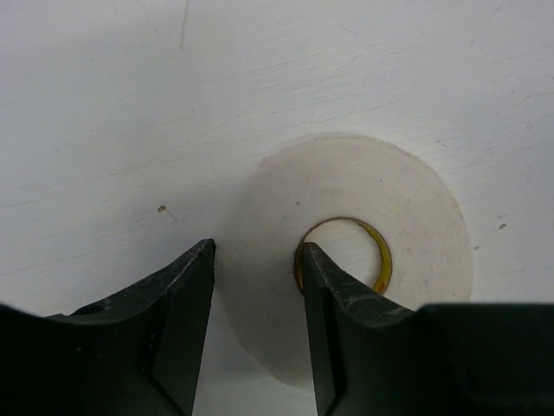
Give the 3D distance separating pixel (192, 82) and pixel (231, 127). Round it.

3 cm

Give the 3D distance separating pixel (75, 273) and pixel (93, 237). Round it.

2 cm

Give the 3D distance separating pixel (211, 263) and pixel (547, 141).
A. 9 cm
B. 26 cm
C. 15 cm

C

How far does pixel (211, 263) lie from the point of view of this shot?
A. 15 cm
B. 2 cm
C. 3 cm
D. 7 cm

A

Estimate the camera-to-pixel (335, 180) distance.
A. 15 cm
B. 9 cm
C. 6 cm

A

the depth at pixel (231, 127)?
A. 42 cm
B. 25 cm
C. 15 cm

C

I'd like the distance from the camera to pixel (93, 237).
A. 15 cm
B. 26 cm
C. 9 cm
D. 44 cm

A

